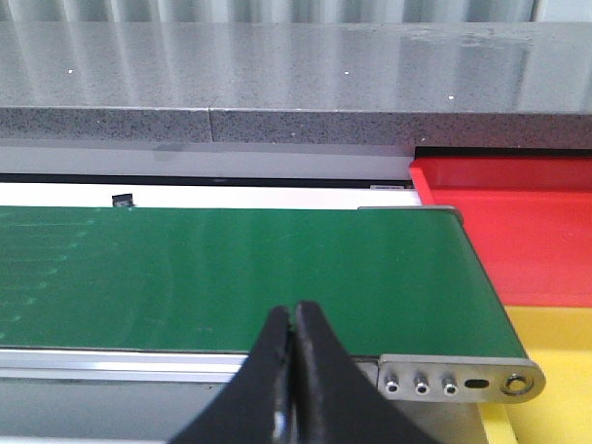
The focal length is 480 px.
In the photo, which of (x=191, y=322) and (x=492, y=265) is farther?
(x=492, y=265)

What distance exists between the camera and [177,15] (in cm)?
105.9

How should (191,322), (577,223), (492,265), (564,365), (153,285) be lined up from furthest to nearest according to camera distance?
(577,223)
(492,265)
(564,365)
(153,285)
(191,322)

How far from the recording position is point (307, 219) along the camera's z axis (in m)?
0.358

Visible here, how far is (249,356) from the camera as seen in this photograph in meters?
0.089

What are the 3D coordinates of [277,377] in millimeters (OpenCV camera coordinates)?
(-3, 26, 81)

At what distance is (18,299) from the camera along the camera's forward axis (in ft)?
0.930

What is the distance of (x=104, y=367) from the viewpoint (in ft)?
0.826

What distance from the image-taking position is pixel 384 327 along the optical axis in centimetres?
25.9

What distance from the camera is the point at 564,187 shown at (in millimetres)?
530

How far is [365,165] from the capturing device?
551 millimetres

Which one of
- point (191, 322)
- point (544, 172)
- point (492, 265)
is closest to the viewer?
point (191, 322)

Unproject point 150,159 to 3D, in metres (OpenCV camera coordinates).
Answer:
(-0.169, -0.073, 0.555)

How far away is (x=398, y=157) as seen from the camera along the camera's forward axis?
54.1 centimetres

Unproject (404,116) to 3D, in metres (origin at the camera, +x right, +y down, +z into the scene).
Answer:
(0.112, -0.109, 0.496)

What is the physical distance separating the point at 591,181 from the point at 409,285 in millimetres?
353

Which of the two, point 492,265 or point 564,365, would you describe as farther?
point 492,265

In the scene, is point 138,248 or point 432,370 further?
point 138,248

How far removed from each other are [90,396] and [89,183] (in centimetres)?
36.5

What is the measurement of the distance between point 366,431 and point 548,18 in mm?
1139

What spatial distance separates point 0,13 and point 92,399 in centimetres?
114.9

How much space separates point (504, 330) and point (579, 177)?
0.347 meters
